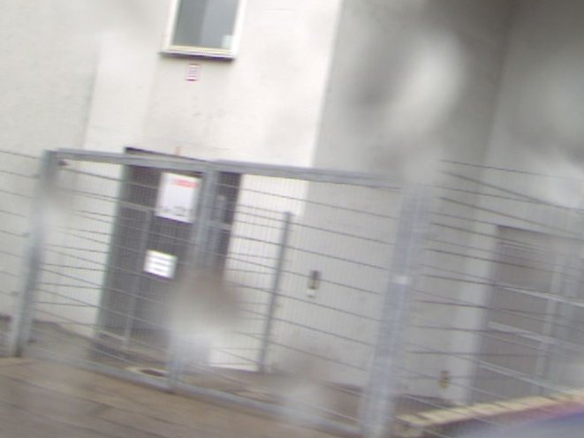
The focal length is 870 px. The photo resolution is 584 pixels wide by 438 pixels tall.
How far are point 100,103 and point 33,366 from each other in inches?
267

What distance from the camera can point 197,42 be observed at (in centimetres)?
1343

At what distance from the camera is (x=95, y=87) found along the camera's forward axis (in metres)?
14.6

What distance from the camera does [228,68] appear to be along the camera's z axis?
510 inches

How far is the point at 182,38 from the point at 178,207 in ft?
20.0

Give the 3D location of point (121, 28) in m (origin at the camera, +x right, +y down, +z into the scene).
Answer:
(-2.75, -2.96, 14.37)

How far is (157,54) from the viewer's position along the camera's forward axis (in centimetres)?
1389

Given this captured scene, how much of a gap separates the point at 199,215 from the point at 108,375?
1850mm

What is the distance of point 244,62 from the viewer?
1281 centimetres

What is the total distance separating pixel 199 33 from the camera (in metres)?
13.4

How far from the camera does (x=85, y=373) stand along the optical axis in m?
8.49

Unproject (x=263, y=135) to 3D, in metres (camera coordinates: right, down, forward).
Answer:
(-0.40, -1.14, 12.47)

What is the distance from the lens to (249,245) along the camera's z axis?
12373 millimetres

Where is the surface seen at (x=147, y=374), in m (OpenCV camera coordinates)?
(-1.44, 1.51, 8.79)

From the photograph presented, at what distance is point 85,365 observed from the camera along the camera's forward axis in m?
8.55
